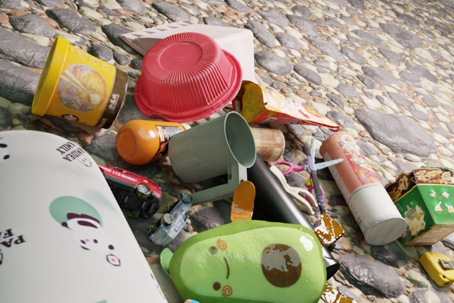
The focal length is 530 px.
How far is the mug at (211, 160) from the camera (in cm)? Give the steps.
Edges: (173, 171), (253, 137)
Physical span across the line of sight ≈ 12.5 cm
Apparent span = √((253 - 173)² + (171 - 137)²) = 87 px
Depth = focal length · physical span / apparent span = 530 · 12.5 / 87 = 76.1 cm
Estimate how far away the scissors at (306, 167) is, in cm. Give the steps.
Edges: (275, 162), (324, 206)
Physical span across the line of sight ≈ 11.5 cm
Apparent span = √((324 - 275)² + (206 - 162)²) = 66 px
Depth = focal length · physical span / apparent span = 530 · 11.5 / 66 = 92.3 cm
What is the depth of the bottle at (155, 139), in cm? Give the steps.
Edges: (124, 123), (189, 128)
Physical span across the line of sight ≈ 10.0 cm
Apparent span = √((189 - 124)² + (128 - 123)²) = 65 px
Depth = focal length · physical span / apparent span = 530 · 10.0 / 65 = 81.5 cm
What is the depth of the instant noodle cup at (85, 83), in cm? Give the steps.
Edges: (41, 73), (123, 101)
Physical span across the line of sight ≈ 13.0 cm
Apparent span = √((123 - 41)² + (101 - 73)²) = 87 px
Depth = focal length · physical span / apparent span = 530 · 13.0 / 87 = 79.2 cm
